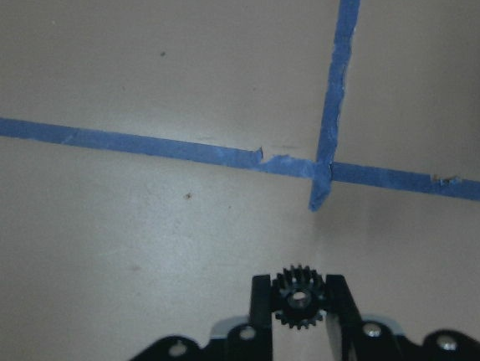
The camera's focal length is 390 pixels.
fingertip distance (the small toothed gear at [298, 287])	19 millimeters
